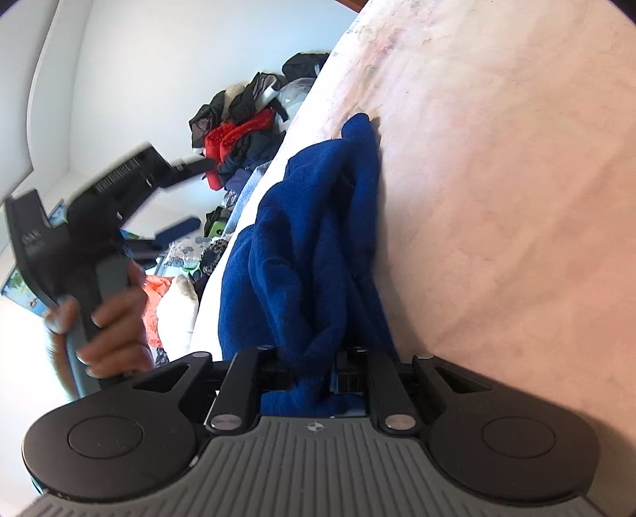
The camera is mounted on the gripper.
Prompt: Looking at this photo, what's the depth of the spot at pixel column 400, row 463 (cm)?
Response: 4.3

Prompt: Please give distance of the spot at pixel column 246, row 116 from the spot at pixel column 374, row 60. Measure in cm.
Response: 174.8

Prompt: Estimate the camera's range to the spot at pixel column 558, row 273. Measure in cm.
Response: 6.2

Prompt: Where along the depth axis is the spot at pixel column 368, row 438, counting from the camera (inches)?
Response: 2.0

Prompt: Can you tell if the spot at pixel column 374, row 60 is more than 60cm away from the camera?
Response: No

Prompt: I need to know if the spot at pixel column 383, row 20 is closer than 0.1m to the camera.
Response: No

